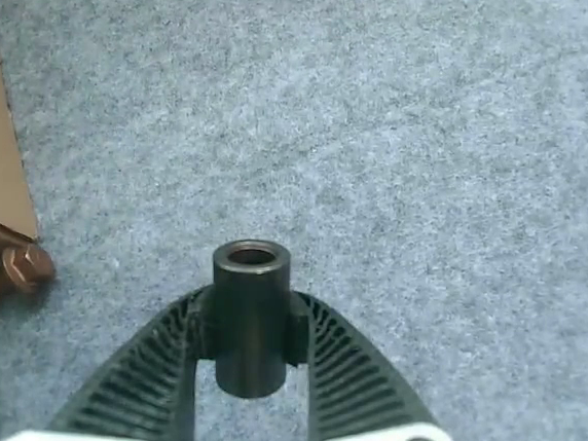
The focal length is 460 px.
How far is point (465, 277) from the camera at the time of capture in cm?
16.3

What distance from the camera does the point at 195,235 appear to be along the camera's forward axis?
0.184 m

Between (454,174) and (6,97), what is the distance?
0.205 meters

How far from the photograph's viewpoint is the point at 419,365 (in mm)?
155

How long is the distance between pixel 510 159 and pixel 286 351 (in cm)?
11.5

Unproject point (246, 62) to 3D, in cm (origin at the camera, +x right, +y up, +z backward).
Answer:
(-2.1, 7.1, -20.9)

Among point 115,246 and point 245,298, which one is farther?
point 115,246

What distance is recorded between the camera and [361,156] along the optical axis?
0.605 ft

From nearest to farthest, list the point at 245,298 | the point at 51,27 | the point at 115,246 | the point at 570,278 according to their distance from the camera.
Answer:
the point at 245,298 → the point at 570,278 → the point at 115,246 → the point at 51,27

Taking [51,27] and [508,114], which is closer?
[508,114]

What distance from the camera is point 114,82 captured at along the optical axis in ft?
0.705

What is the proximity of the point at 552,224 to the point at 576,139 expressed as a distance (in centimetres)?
3.6

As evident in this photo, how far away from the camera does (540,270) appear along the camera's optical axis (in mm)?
159

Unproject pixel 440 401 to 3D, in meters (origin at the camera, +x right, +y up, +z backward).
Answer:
(0.048, -0.059, -0.151)

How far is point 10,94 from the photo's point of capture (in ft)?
0.722

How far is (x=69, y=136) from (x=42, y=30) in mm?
65

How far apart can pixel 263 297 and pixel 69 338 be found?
0.106m

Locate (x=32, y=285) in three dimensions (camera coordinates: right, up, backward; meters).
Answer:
(-0.098, -0.024, -0.177)

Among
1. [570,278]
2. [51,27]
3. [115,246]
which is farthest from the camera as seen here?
[51,27]

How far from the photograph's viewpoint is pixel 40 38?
0.230 meters

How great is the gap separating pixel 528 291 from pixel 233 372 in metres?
0.105

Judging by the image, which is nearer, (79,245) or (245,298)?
(245,298)

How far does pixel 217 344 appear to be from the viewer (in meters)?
0.116
